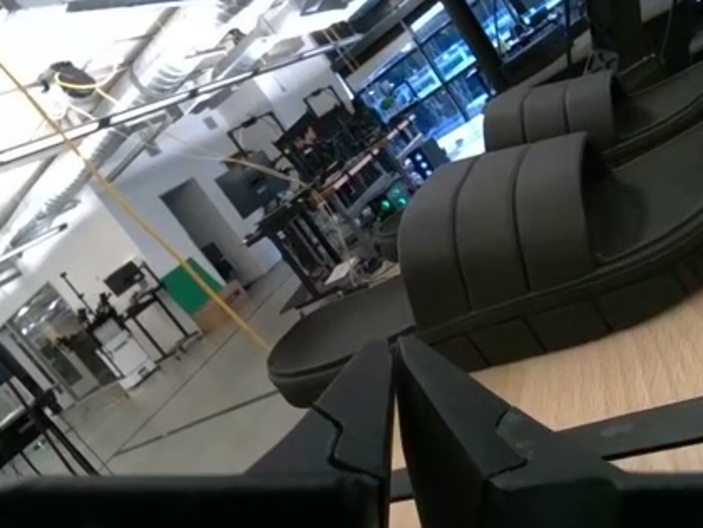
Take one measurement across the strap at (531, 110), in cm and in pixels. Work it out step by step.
Actual span ≈ 6.7 cm
Edges: (485, 111), (613, 109)
Span in pixels = √((613 − 485)² + (111 − 109)²) = 128 px
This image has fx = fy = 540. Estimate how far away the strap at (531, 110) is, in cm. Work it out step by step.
Distance from the camera = focal length × actual span ÷ span in pixels = 540 × 6.7 ÷ 128 = 28.3 cm
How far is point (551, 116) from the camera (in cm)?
27.6
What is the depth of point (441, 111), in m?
4.78
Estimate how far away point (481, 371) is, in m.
0.20
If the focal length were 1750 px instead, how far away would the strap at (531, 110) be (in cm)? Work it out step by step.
Distance from the camera = focal length × actual span ÷ span in pixels = 1750 × 6.7 ÷ 128 = 91.6 cm
